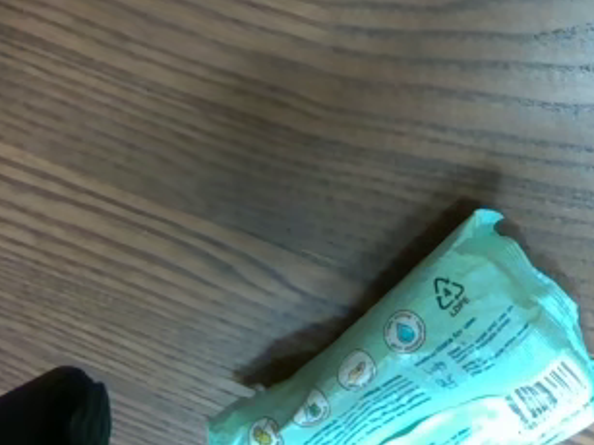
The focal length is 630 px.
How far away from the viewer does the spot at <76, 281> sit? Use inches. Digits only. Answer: 9.7
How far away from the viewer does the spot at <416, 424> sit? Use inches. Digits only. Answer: 7.9
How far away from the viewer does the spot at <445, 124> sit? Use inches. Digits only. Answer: 7.7
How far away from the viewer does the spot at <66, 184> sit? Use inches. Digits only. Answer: 9.3
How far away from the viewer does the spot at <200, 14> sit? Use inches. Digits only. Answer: 8.2
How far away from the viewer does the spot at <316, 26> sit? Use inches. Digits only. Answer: 7.8
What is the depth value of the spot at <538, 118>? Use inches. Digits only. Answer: 7.4
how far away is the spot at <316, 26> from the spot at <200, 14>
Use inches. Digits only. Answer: 1.5
